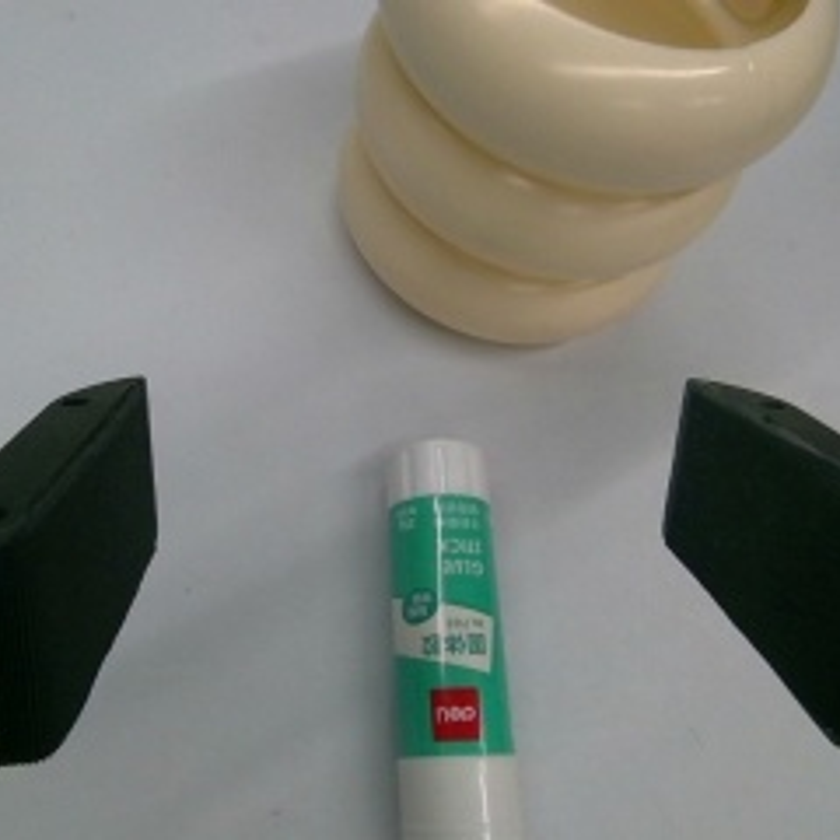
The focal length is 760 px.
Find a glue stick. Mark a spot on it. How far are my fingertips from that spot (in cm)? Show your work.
Where the fingertips would meet: at (431, 434), depth ≈ 11.2 cm
Glue stick: at (453, 726), depth ≈ 16.0 cm
Ahead = object depth - fingertip depth = 16.0 - 11.2 = 4.8 cm
Right of the fingertips ≈ 0.9 cm
Down from the fingertips ≈ 6.3 cm
Total distance = sqrt(ahead^2 + right^2 + down^2) = sqrt(4.8^2 + 0.9^2 + 6.3^2) = 8.0 cm
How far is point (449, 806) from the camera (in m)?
0.156
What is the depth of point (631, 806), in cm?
18.0
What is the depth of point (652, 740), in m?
0.187
